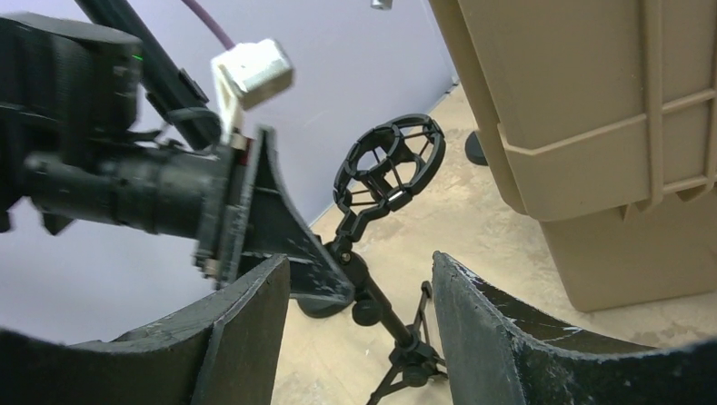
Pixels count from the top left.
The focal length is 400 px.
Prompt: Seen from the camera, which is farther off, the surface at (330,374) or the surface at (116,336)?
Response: The surface at (116,336).

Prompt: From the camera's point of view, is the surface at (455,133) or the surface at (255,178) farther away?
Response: The surface at (455,133).

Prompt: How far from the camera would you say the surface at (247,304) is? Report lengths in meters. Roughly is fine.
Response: 0.10 m.

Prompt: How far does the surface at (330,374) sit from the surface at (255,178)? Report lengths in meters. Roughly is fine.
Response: 0.30 m.

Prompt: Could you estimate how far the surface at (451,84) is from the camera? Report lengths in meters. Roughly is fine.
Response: 0.91 m.

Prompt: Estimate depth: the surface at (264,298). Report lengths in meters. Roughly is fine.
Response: 0.11 m.

